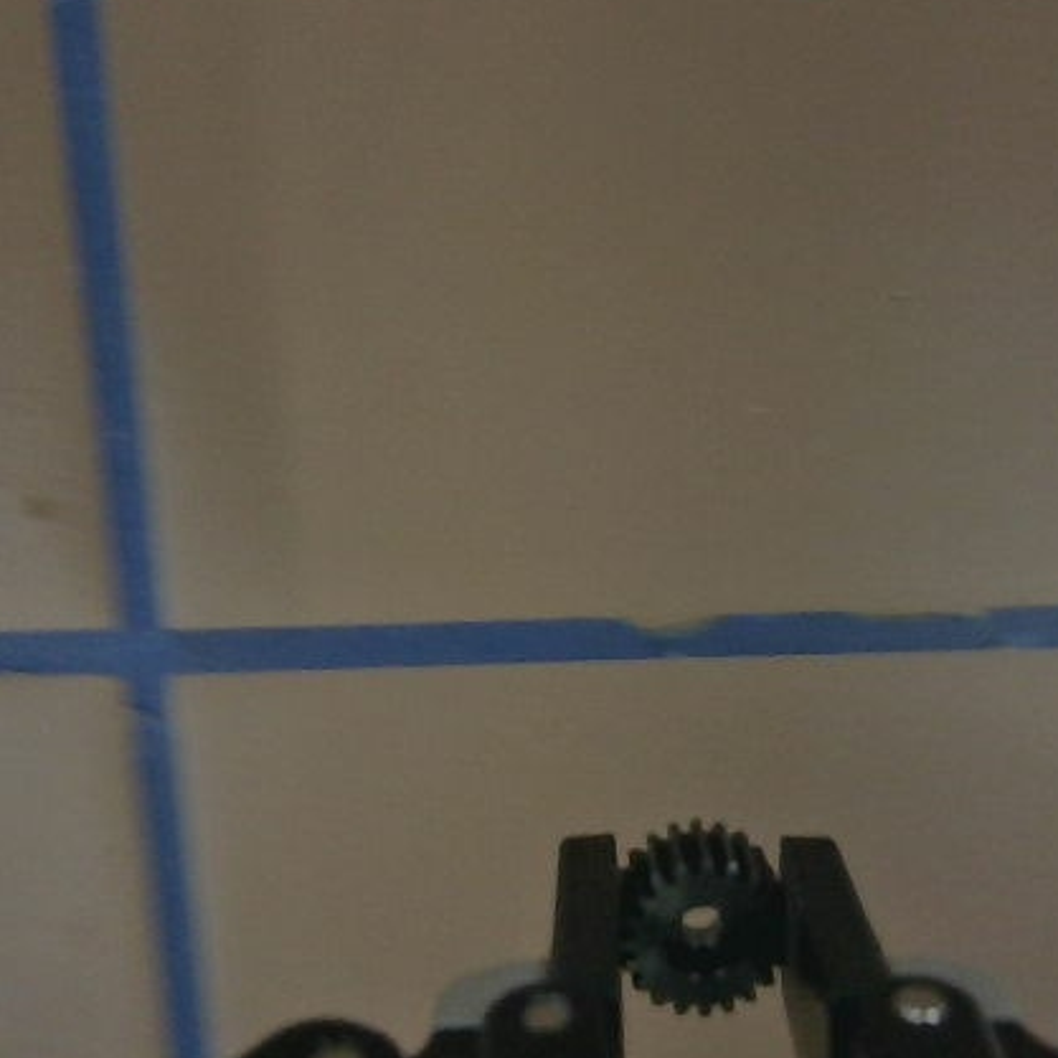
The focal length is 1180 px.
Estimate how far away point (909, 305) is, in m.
0.258
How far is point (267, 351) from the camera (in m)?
0.251
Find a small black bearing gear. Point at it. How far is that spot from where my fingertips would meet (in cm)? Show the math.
Where the fingertips would meet: at (698, 914), depth ≈ 16.0 cm
Small black bearing gear: at (698, 889), depth ≈ 14.5 cm
Forward = object depth - fingertip depth = 14.5 - 16.0 = -1.5 cm
Right of the fingertips ≈ -0.1 cm
Down from the fingertips ≈ -0.9 cm
Distance = sqrt(forward^2 + right^2 + down^2) = sqrt((-1.5)^2 + (-0.1)^2 + (-0.9)^2) = 1.8 cm
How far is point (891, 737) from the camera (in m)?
0.273
